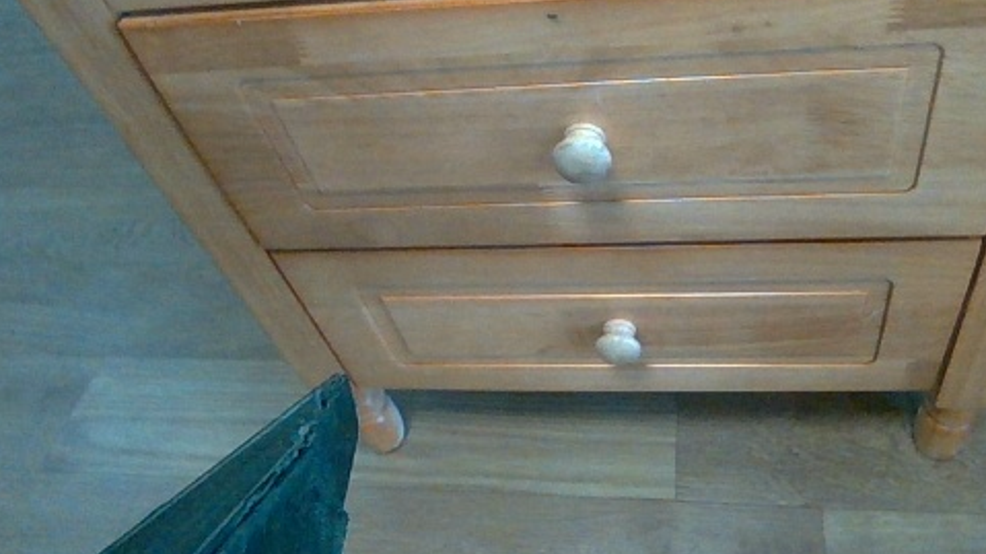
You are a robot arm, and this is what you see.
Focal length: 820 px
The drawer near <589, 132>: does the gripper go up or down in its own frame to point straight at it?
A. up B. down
B
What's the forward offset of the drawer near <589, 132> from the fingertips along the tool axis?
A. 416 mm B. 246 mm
B
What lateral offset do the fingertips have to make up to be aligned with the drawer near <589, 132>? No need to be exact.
left: 17 mm
